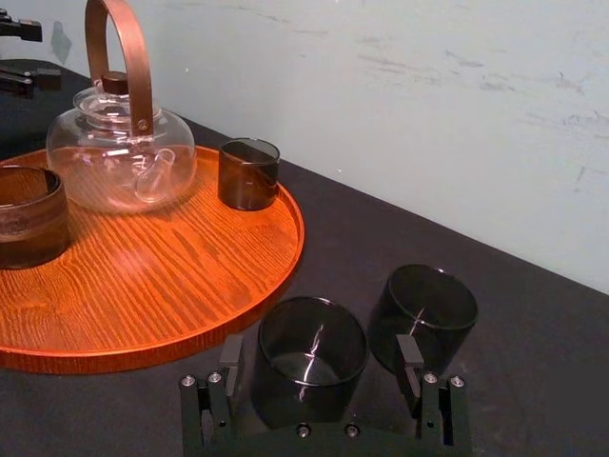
**Which is closer: the spot at (208, 266), the spot at (269, 114)?**
spot at (208, 266)

**Taking depth into account, what's the distance between the spot at (152, 49) and the spot at (39, 209)? Report lengths in metres.**
0.442

**How far off is the spot at (500, 384) from whoever took this picture? Report lengths in metres.**
0.278

**Range to the spot at (143, 320)? Report lengths in metres.**
0.273

